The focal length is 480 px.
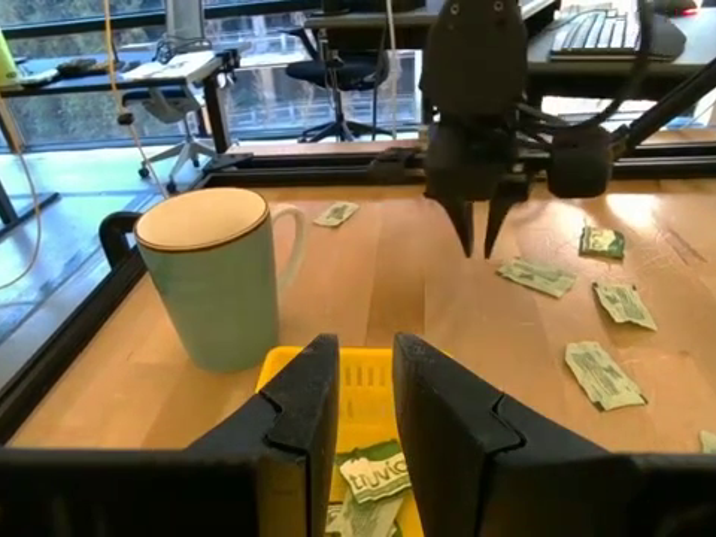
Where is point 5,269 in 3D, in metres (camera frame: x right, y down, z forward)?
(-1.596, 0.003, 2.056)

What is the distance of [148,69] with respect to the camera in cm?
176.2

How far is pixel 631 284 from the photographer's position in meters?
0.437

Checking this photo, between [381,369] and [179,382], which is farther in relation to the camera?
[179,382]

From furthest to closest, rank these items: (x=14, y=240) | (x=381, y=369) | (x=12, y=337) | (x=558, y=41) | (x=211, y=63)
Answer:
(x=14, y=240), (x=211, y=63), (x=12, y=337), (x=558, y=41), (x=381, y=369)

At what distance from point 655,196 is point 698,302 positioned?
8.29 inches

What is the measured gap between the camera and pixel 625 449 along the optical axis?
0.975 feet

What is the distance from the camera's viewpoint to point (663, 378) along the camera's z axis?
0.343 meters

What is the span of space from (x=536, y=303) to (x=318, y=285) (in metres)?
0.193

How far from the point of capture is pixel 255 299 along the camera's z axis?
344mm

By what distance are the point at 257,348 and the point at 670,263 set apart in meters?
0.381

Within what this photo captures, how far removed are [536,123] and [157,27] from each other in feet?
10.136

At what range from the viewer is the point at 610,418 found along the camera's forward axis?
31.6 cm

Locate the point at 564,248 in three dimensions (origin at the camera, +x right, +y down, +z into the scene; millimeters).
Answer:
(204, -20, 494)

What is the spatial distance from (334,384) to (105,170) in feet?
11.077

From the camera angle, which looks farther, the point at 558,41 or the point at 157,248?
the point at 558,41

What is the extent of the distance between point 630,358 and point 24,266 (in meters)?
2.422

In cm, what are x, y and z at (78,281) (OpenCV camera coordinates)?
(-118.2, 5.4, 194.9)

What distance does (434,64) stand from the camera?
0.997ft

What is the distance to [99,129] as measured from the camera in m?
3.086

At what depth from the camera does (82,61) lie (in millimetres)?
1824

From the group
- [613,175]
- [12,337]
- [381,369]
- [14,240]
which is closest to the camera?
[381,369]

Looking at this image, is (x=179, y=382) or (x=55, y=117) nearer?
(x=179, y=382)
